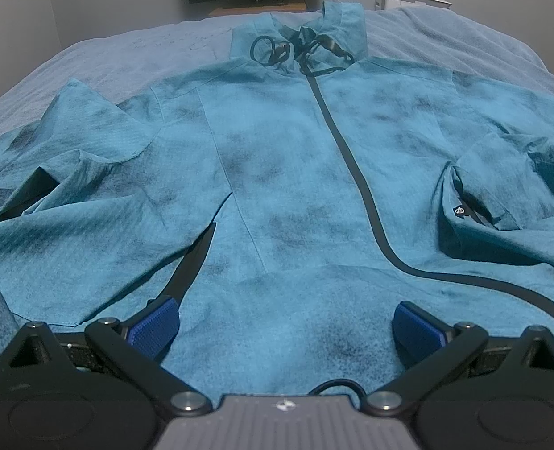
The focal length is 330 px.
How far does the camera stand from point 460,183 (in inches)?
13.11

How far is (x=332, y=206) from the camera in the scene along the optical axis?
13.08 inches

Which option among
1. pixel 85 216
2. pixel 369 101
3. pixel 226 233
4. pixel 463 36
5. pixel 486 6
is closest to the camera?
pixel 85 216

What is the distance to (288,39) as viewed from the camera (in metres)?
0.575

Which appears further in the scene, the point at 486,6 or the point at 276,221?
the point at 486,6

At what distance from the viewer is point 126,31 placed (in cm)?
185.2

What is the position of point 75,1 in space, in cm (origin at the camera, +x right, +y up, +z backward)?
(-143.3, 157.3, -163.0)

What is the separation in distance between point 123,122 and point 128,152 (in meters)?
0.063

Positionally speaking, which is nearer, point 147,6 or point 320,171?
point 320,171

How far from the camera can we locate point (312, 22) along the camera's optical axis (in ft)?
1.939

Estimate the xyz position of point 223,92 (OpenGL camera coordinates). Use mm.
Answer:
(-88, 215, -506)

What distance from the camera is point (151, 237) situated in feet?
0.927

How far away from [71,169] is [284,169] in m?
0.238

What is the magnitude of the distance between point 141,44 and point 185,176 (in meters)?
0.708

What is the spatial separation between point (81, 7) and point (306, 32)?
214.8cm

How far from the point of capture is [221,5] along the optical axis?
1.645m

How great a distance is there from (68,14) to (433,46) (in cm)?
239.5

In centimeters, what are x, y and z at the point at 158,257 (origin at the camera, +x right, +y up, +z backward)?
(-9.1, -2.5, -24.6)

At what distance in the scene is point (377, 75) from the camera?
1.735 ft

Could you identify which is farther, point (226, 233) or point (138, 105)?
point (138, 105)

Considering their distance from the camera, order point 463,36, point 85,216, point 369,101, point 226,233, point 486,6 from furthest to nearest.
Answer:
point 486,6
point 463,36
point 369,101
point 226,233
point 85,216

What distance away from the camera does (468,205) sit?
1.077ft

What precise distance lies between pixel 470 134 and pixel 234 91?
36.9cm
